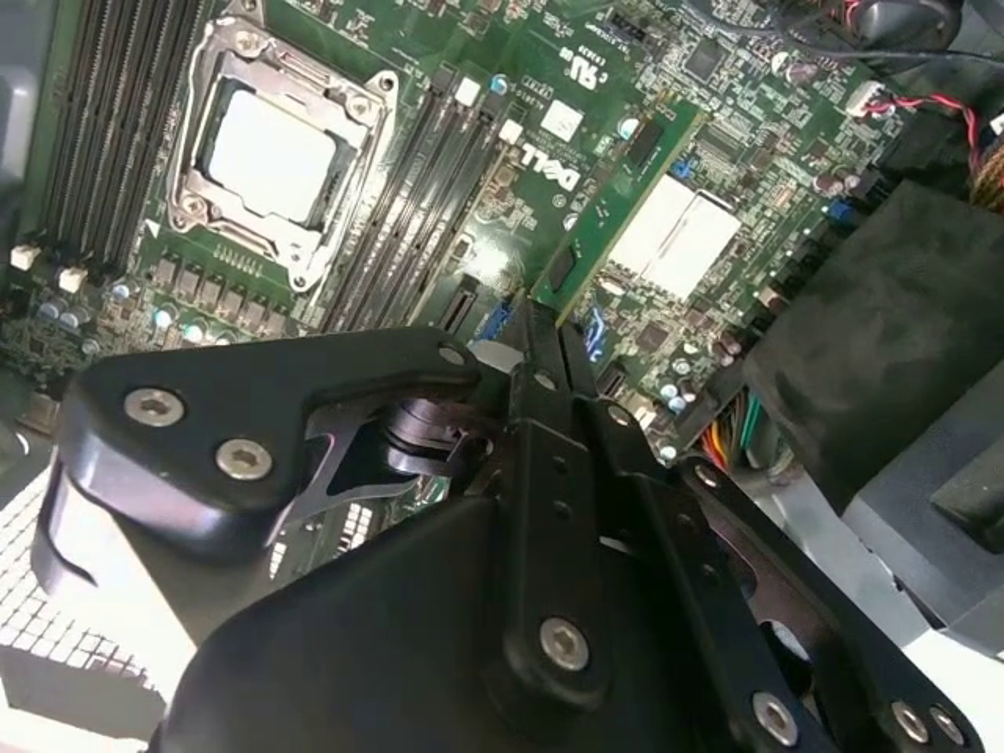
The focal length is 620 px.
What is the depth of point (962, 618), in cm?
16.8
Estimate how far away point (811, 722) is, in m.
0.068
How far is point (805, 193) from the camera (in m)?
0.259
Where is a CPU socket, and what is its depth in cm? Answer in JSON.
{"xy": [280, 141], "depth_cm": 24.5}
